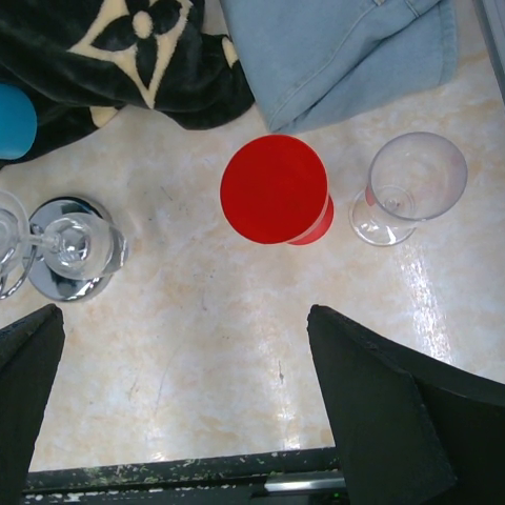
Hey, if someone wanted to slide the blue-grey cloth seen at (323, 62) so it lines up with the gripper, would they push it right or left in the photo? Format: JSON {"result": "left"}
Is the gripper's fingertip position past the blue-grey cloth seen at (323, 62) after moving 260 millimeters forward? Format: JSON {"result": false}
